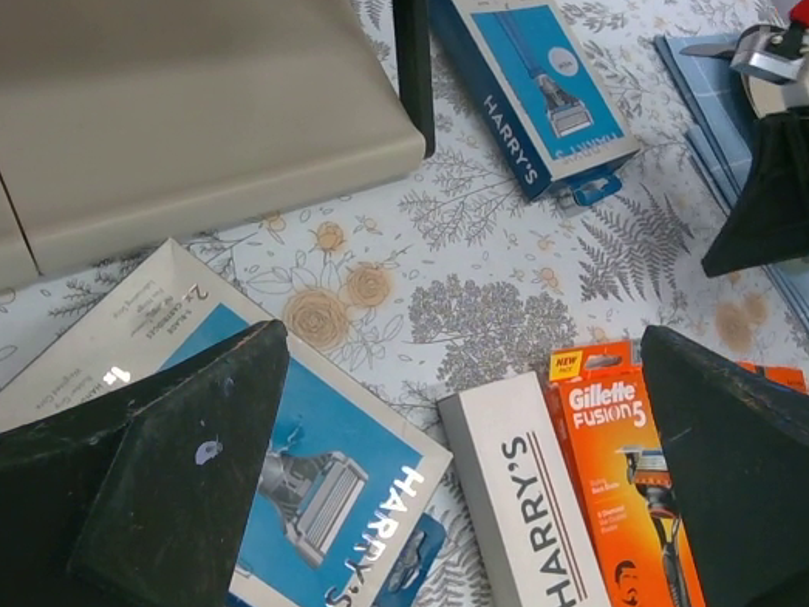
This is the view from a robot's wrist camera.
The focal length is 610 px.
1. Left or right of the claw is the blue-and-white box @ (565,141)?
right
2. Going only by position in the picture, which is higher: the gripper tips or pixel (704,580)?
the gripper tips
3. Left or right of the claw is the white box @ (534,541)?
right
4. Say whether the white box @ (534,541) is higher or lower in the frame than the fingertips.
lower
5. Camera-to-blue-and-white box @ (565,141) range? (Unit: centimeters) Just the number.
46.4
